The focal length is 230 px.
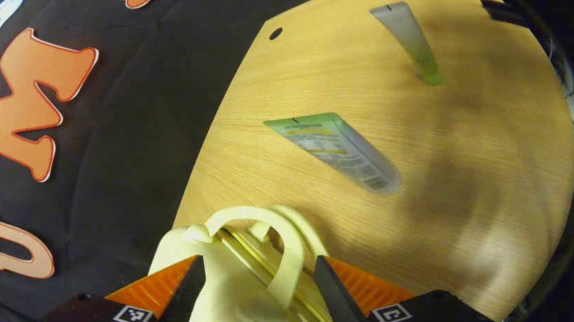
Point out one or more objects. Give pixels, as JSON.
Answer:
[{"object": "wooden table", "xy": [481, 190]}, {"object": "green-and-white tube", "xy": [335, 148]}, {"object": "looped carry handle", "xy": [290, 246]}]

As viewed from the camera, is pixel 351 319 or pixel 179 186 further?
pixel 179 186

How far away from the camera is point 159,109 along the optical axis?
490mm

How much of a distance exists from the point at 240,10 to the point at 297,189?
2.121 feet

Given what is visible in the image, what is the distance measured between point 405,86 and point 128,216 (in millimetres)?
698

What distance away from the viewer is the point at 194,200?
1.790ft

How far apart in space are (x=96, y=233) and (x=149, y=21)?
26.07 inches

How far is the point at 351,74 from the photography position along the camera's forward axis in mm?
324

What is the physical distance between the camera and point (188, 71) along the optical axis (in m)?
0.512

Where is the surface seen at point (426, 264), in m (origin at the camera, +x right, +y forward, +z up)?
(0.142, 0.164, -0.112)

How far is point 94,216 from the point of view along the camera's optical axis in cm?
40.2

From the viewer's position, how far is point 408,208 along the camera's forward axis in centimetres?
20.4

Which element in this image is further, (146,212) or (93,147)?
(146,212)

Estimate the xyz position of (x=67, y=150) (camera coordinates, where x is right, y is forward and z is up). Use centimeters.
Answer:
(-50.6, 32.8, 3.3)

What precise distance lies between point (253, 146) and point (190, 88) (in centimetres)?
28.7

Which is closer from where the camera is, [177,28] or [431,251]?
[431,251]

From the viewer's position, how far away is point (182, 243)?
219mm

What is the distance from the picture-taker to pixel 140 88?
1.436 feet
